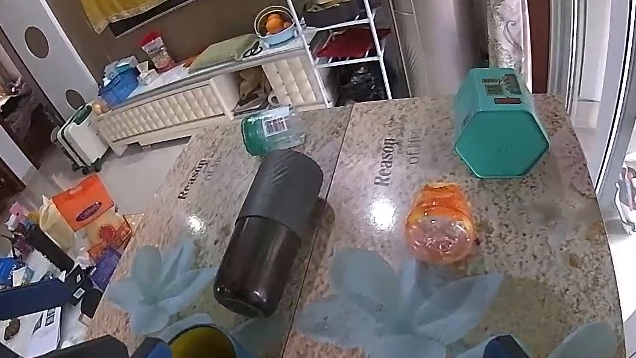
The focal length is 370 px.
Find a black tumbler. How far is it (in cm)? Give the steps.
Location: (272, 227)
Opposite edges: (236, 219), (300, 245)
Apparent span = sqrt((300 - 236)^2 + (245 - 219)^2) = 69 px
Real span: about 7.2 cm
Depth = focal length * real span / apparent span = 370 * 7.2 / 69 = 38.6 cm
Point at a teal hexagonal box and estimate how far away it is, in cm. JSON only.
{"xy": [500, 134], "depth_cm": 34.8}
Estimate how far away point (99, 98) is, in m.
2.183
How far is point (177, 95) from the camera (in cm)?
194.0
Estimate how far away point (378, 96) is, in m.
1.682
